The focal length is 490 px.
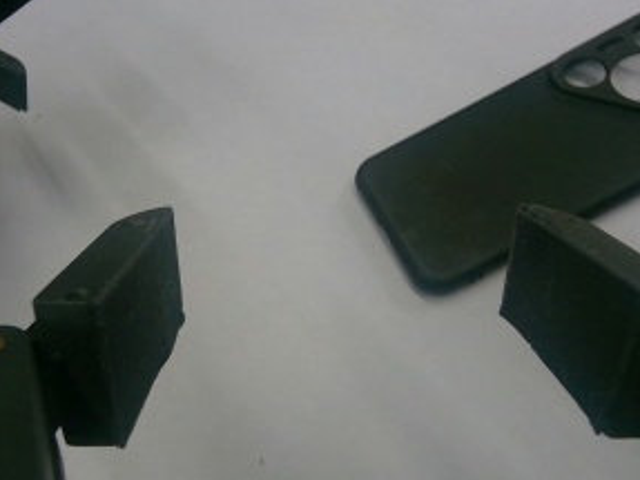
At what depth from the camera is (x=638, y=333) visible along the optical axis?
0.235 feet

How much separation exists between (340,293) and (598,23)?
191 mm

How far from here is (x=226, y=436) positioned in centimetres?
20.0

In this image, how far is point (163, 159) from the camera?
0.29 m

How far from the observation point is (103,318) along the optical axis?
0.224 feet

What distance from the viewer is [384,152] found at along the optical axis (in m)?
0.23

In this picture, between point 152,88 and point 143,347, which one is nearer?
point 143,347

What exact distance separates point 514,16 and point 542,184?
11.6 cm

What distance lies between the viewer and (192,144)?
0.29 m

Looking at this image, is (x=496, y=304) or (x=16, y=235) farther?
(x=16, y=235)

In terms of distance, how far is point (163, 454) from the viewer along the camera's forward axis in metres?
0.20

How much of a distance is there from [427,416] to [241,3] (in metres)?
0.30

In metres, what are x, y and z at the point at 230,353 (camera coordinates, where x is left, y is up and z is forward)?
(0.040, -0.051, 0.217)

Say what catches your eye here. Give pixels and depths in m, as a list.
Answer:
- case (560,148): 0.211 m

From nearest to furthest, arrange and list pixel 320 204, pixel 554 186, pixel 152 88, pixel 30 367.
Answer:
pixel 30 367 < pixel 554 186 < pixel 320 204 < pixel 152 88

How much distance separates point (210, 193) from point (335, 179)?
2.78 inches

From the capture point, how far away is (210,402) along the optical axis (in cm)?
20.9

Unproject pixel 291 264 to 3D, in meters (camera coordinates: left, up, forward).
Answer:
(0.014, -0.012, 0.230)
